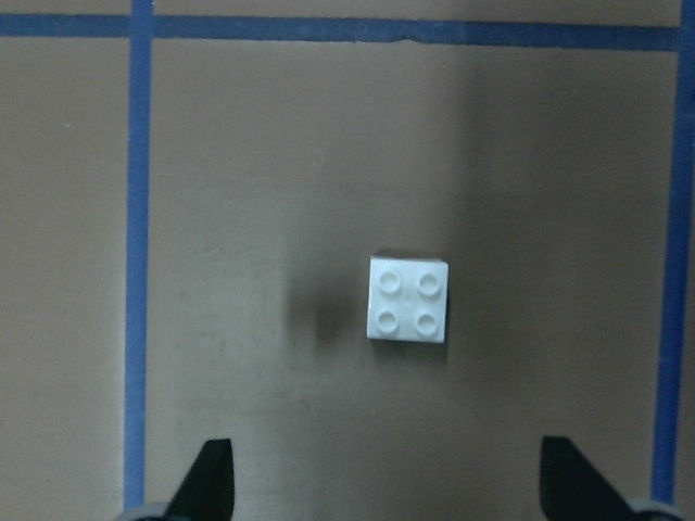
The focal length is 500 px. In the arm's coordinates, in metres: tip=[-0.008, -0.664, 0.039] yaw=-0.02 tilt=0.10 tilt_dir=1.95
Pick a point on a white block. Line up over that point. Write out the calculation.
White block: pixel (406, 309)
Going straight down, the gripper lands at: (385, 387)
Offset right in the image ≈ 0.010 m
Offset up in the image ≈ 0.036 m
Image right, in the arm's axes = (cos(yaw), sin(yaw)) = (cos(-0.02), sin(-0.02)) = (1.000, -0.020)
Image up, in the arm's axes = (-sin(yaw), cos(yaw)) = (0.020, 1.000)
Move = offset right × image right + offset up × image up = 0.010 × (1.000, -0.020) + 0.036 × (0.020, 1.000) = (0.011, 0.036) m
Goal = tip + move = (-0.008, -0.664) + (0.011, 0.036) = (0.003, -0.628) m
Distance to move = √(0.011² + 0.036²) = 0.038 m
Lined up already (within 0.02 m)? 0.038 ≥ 0.02, so no
